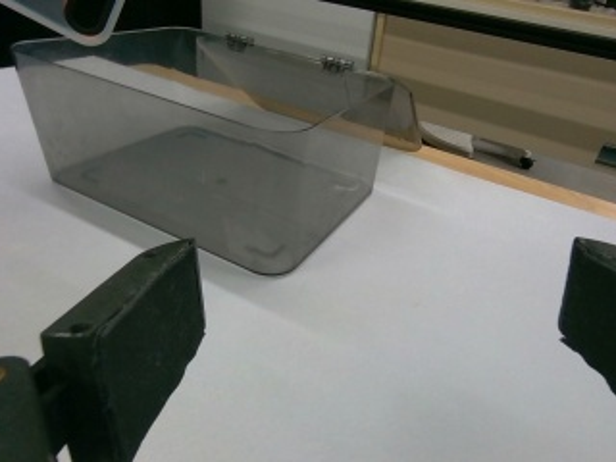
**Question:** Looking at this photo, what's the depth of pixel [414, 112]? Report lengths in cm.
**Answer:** About 38.9 centimetres.

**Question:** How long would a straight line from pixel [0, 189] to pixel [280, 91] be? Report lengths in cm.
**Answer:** That's roughly 23.5 centimetres.

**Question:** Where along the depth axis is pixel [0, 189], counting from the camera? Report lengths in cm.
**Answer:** Maybe 32.8 centimetres.

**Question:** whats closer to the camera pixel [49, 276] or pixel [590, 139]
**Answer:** That would be pixel [49, 276].

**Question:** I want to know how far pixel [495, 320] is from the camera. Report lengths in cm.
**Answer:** About 25.2 centimetres from the camera.

